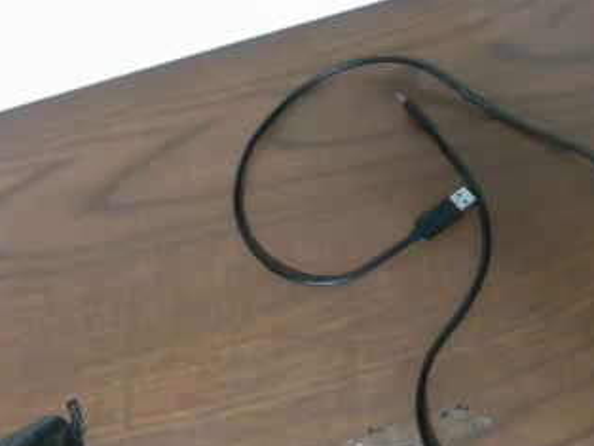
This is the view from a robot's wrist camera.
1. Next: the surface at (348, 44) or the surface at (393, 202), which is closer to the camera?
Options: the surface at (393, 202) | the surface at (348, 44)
the surface at (393, 202)
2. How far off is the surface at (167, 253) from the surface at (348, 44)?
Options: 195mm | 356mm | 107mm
195mm
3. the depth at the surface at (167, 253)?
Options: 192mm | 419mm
419mm
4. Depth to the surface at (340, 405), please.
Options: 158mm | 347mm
347mm
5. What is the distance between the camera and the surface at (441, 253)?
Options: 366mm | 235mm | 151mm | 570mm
366mm
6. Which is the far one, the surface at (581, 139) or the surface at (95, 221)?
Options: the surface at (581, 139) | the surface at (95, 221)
the surface at (95, 221)
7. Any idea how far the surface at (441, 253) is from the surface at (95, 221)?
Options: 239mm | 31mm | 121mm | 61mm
239mm
